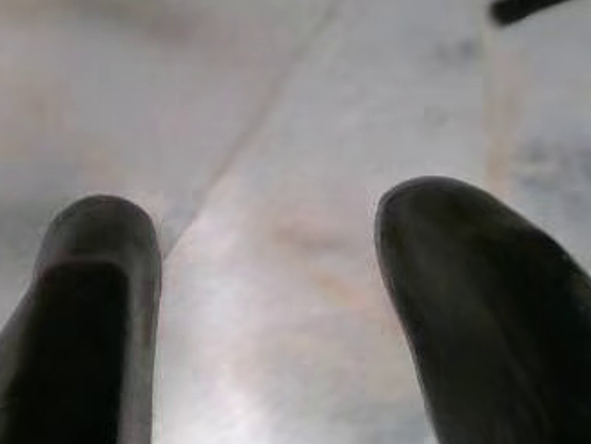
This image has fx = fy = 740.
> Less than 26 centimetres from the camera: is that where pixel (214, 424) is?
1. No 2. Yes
1. No
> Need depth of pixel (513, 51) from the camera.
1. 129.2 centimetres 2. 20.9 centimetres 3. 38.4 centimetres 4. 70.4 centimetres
4. 70.4 centimetres
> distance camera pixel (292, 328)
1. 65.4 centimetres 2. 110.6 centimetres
1. 65.4 centimetres
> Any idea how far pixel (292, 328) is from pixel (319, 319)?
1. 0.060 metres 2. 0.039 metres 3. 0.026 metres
3. 0.026 metres
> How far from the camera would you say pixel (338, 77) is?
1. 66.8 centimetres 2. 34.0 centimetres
1. 66.8 centimetres
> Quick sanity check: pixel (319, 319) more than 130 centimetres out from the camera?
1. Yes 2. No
2. No
